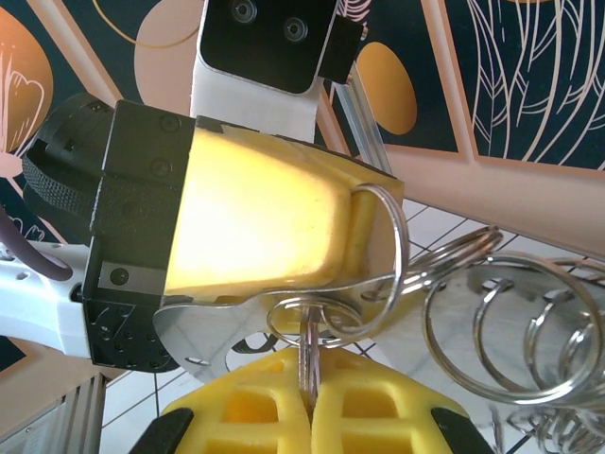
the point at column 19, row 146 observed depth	58.8 centimeters.
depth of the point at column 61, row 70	58.3 centimeters.
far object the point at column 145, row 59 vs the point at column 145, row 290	The point at column 145, row 59.
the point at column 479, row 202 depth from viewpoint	64.3 centimeters.
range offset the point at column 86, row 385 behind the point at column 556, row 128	26.6 centimeters.
